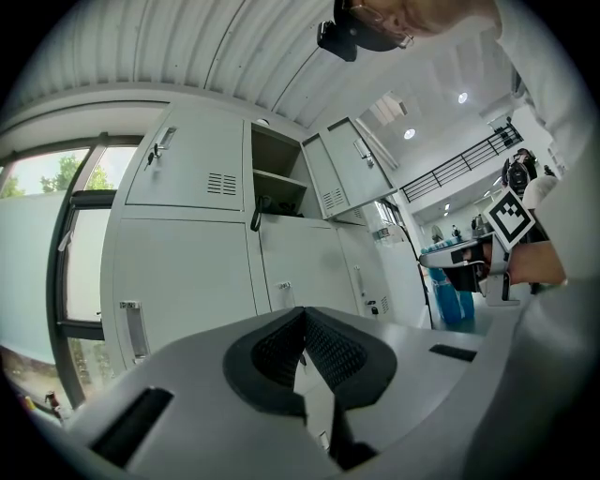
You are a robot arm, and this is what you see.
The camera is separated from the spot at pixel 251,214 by 32.2 cm.
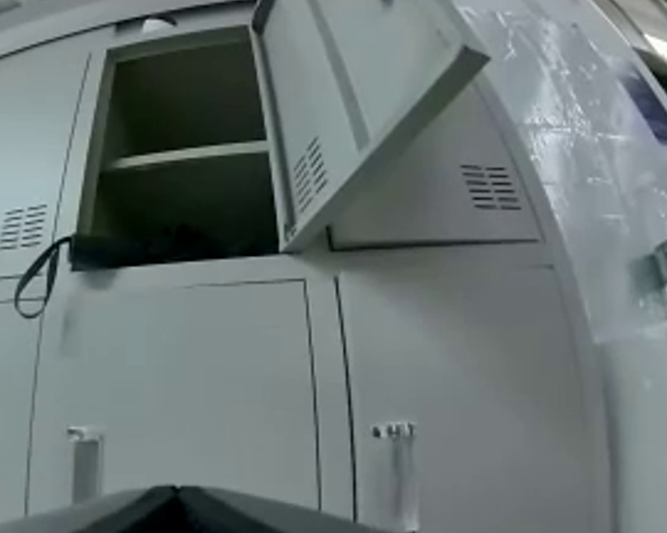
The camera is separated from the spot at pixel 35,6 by 102.0 cm.
